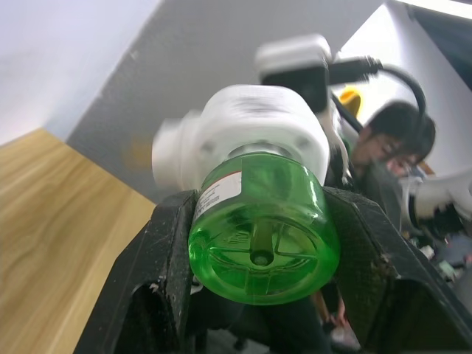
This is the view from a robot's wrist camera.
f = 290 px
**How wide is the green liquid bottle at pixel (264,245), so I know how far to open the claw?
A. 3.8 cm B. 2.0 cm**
A

